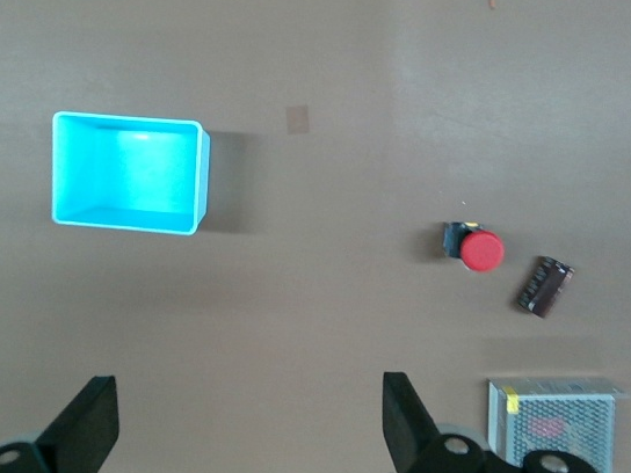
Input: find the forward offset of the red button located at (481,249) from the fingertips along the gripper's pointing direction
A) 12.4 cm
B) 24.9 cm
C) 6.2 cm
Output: B)
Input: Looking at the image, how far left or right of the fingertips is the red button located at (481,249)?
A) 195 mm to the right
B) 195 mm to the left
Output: A)
